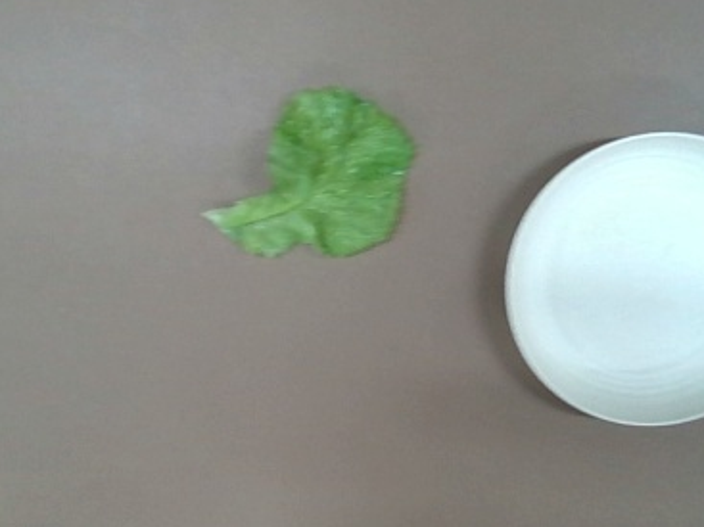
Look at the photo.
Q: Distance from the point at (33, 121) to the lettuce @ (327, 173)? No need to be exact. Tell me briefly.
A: 0.24 meters
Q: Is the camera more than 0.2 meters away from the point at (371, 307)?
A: yes
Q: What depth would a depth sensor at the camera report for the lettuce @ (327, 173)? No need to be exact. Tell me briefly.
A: Roughly 0.59 meters from the viewpoint.
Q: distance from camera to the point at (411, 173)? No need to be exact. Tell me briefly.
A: Depth: 0.60 meters.
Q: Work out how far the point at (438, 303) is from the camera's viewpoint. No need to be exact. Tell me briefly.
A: Looks like 0.61 meters.
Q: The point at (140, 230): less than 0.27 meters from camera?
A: no
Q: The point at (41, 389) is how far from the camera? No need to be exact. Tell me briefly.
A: Roughly 0.62 meters from the viewpoint.
